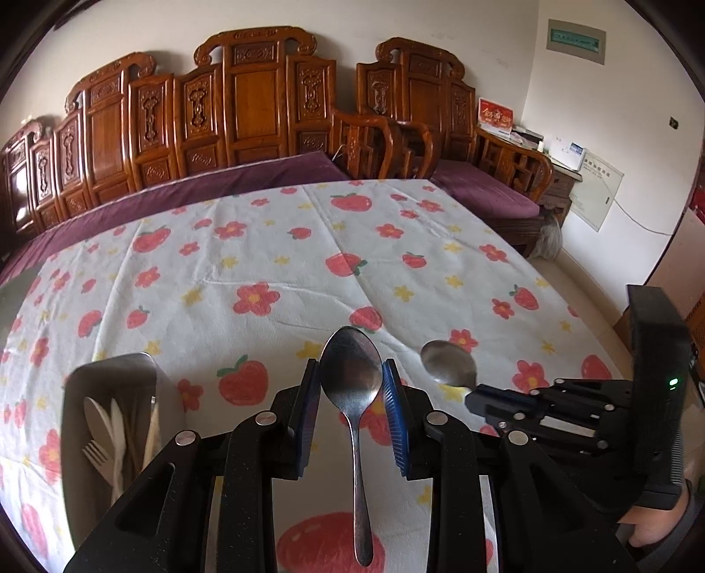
Point [499, 103] vs point [273, 219]: how much deeper into the scene is the first?
(1) 74.6 centimetres
(2) 344.1 centimetres
(3) 160.3 centimetres
(4) 738.9 centimetres
Answer:
(1)
How far apart are point [354, 210] and point [220, 218] in real space, point to point?
(1) 112.2 centimetres
(2) 67.4 centimetres
(3) 40.5 centimetres
(4) 24.3 centimetres
Answer:
(4)
Work out how far point [220, 218] is from the camera's viewpoint.
(1) 42.9 centimetres
(2) 126.3 centimetres
(3) 73.6 centimetres
Answer:
(1)
how much further is point [354, 210] than point [330, 271] from the cam
(1) 18.1 centimetres
(2) 12.3 centimetres
Answer:
(2)
depth from camera for point [363, 441]
(1) 20.2 centimetres
(2) 40.0 centimetres
Answer:
(1)
